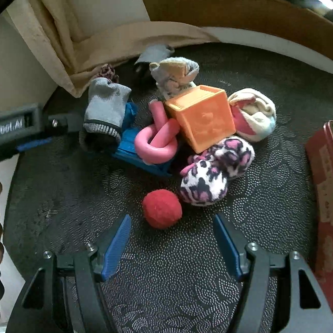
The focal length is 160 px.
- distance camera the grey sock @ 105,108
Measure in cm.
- 16.7 cm
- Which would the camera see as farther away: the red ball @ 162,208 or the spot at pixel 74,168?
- The spot at pixel 74,168
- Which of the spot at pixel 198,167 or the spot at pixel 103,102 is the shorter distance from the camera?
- The spot at pixel 198,167
